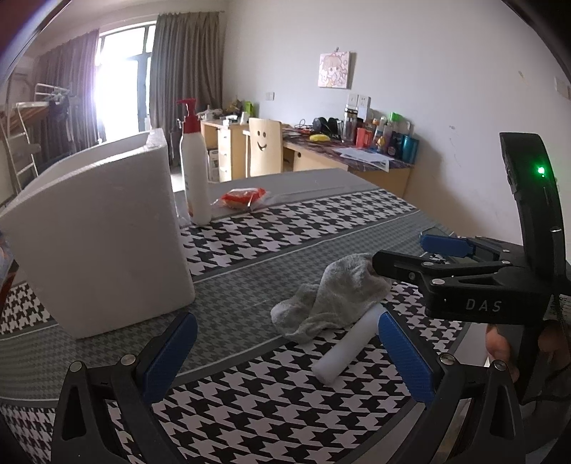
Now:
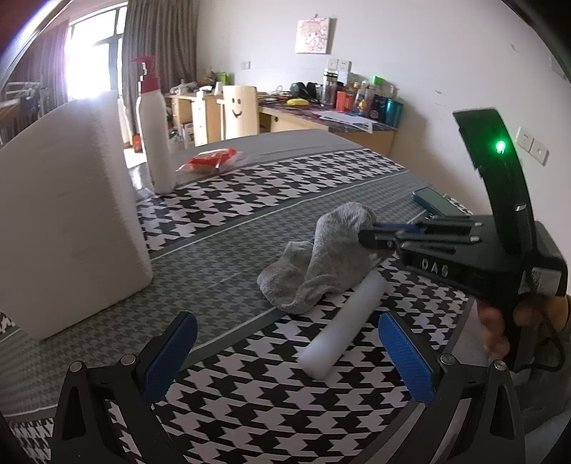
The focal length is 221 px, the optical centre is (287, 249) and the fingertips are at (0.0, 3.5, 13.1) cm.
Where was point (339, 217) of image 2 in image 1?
[343, 266]
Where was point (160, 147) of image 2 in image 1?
[200, 185]
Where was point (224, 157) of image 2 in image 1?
[254, 196]
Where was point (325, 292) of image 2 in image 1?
[324, 327]
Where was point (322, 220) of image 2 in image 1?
[328, 268]
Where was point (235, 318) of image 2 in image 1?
[253, 339]
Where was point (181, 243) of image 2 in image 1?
[219, 271]
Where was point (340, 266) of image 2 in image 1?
[339, 307]
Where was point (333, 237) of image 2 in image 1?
[335, 283]
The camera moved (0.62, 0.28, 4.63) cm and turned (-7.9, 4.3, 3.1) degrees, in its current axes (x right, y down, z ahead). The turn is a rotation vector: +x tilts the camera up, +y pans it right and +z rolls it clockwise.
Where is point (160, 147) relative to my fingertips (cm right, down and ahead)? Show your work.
Match in image 1: (200, 185)
Lens distortion: too large to triangulate
Depth ~ 22.2 cm
Right of the camera ~ -15.9 cm
Down from the camera ~ -12.7 cm
Offset = (right, down, depth) - fingertips = (-15.9, -12.7, 22.2) - (0.0, 3.5, 13.1) = (-15.9, -16.2, 9.1) cm
Would the fingertips close on that exact spot? no
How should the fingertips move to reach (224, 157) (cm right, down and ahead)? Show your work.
Match in image 1: (254, 196)
Lens distortion: small
Corrected for the turn = (254, 196) rotated by (7.9, -4.3, -3.1) degrees = (231, 164)
Shift in x = 231 - 224 = 7 px, too small to triangulate
Depth ~ 30.8 cm
Right of the camera ~ -9.7 cm
Down from the camera ~ -14.1 cm
Offset = (right, down, depth) - fingertips = (-9.7, -14.1, 30.8) - (0.0, 3.5, 13.1) = (-9.7, -17.6, 17.7) cm
Would the fingertips close on that exact spot? no
